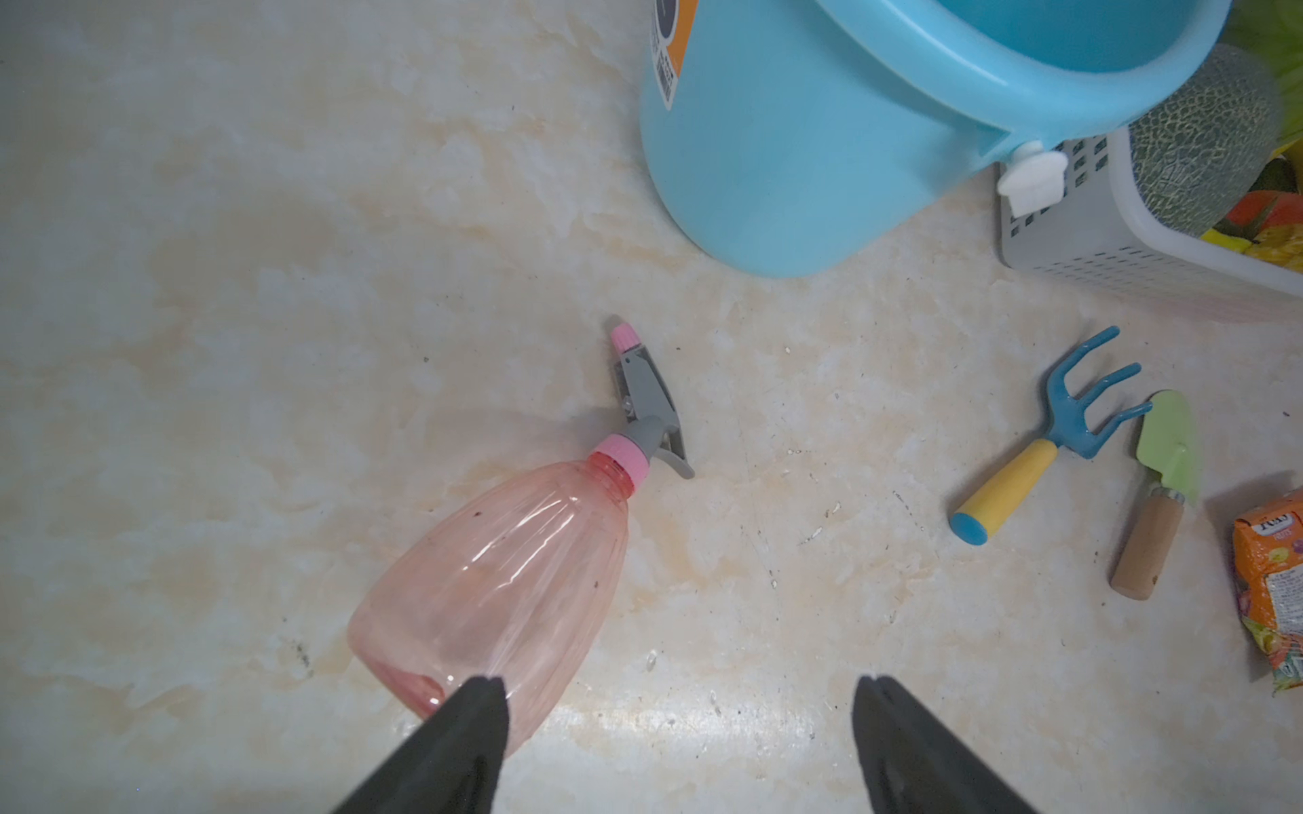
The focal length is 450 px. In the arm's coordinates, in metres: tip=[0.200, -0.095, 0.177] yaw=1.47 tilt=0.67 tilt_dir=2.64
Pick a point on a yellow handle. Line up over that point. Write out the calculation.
Yellow handle: pixel (984, 513)
Where the gripper would land: (577, 563)
Gap right in the image ≈ 0.264 m
Gap up in the image ≈ 0.022 m
Image right, in the arm's axes = (cos(yaw), sin(yaw)) = (cos(1.47), sin(1.47)) = (0.101, 0.995)
Image up, in the arm's axes = (-sin(yaw), cos(yaw)) = (-0.995, 0.101)
Move = gap right × image right + gap up × image up = 0.264 × (0.101, 0.995) + 0.022 × (-0.995, 0.101) = (0.005, 0.265) m
New position = tip + move = (0.200, -0.095) + (0.005, 0.265) = (0.205, 0.170) m
Distance to move = √(0.005² + 0.265²) = 0.265 m
Already lined up (within 0.02 m)? 0.265 ≥ 0.02, so no
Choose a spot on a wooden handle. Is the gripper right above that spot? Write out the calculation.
Wooden handle: pixel (1151, 538)
Where the gripper would land: (577, 563)
Gap right in the image ≈ 0.427 m
Gap up in the image ≈ 0.001 m
Image right, in the arm's axes = (cos(yaw), sin(yaw)) = (cos(1.47), sin(1.47)) = (0.101, 0.995)
Image up, in the arm's axes = (-sin(yaw), cos(yaw)) = (-0.995, 0.101)
Move = gap right × image right + gap up × image up = 0.427 × (0.101, 0.995) + 0.001 × (-0.995, 0.101) = (0.042, 0.425) m
New position = tip + move = (0.200, -0.095) + (0.042, 0.425) = (0.242, 0.330) m
Distance to move = √(0.042² + 0.425²) = 0.427 m
Lined up (within 0.02 m)? 0.427 ≥ 0.02, so no
